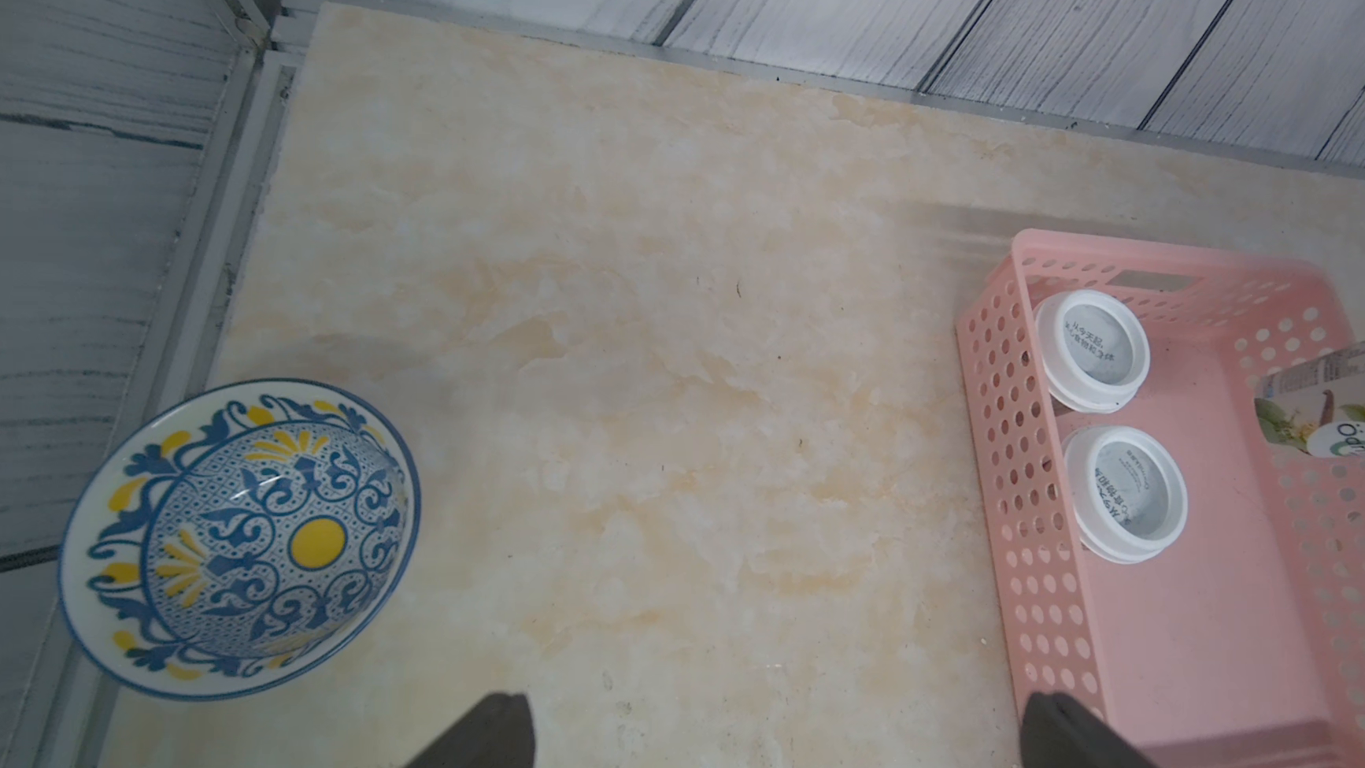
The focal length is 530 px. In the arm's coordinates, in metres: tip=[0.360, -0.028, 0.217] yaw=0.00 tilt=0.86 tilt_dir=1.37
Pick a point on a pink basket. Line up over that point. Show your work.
Pink basket: at (1281, 658)
Spot straight below the gripper: (676, 650)
Gap right in the picture ≈ 0.400 m
Gap up in the picture ≈ -0.010 m
Picture right, in the arm's axes = (cos(yaw), sin(yaw)) = (cos(0.00), sin(0.00)) = (1.000, 0.000)
Picture up, in the arm's axes = (-sin(yaw), cos(yaw)) = (0.000, 1.000)
Move = gap right * picture right + gap up * picture up = 0.400 * (1.000, 0.000) + (-0.010) * (0.000, 1.000) = (0.400, -0.010) m
Target = tip + move = (0.360, -0.028) + (0.400, -0.010) = (0.760, -0.038) m
Length of the move = sqrt(0.400^2 + (-0.010)^2) = 0.400 m
Lined up before moving (within 0.02 m)? 0.400 >= 0.02, so no
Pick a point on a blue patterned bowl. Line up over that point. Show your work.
Blue patterned bowl: at (242, 529)
Spot straight below the gripper: (676, 650)
Gap right in the picture ≈ -0.206 m
Gap up in the picture ≈ 0.052 m
Picture right, in the arm's axes = (cos(yaw), sin(yaw)) = (cos(0.00), sin(0.00)) = (1.000, 0.000)
Picture up, in the arm's axes = (-sin(yaw), cos(yaw)) = (0.000, 1.000)
Move = gap right * picture right + gap up * picture up = -0.206 * (1.000, 0.000) + 0.052 * (0.000, 1.000) = (-0.206, 0.052) m
Target = tip + move = (0.360, -0.028) + (-0.206, 0.052) = (0.154, 0.024) m
Length of the move = sqrt((-0.206)^2 + 0.052^2) = 0.212 m
Lined up before moving (within 0.02 m)? 0.212 >= 0.02, so no
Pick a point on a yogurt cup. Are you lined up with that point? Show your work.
Yogurt cup: at (1092, 339)
Spot straight below the gripper: (676, 650)
Gap right in the picture ≈ 0.233 m
Gap up in the picture ≈ 0.160 m
Picture right, in the arm's axes = (cos(yaw), sin(yaw)) = (cos(0.00), sin(0.00)) = (1.000, 0.000)
Picture up, in the arm's axes = (-sin(yaw), cos(yaw)) = (0.000, 1.000)
Move = gap right * picture right + gap up * picture up = 0.233 * (1.000, 0.000) + 0.160 * (0.000, 1.000) = (0.233, 0.160) m
Target = tip + move = (0.360, -0.028) + (0.233, 0.160) = (0.593, 0.132) m
Length of the move = sqrt(0.233^2 + 0.160^2) = 0.283 m
Lined up (within 0.02 m)? 0.283 >= 0.02, so no
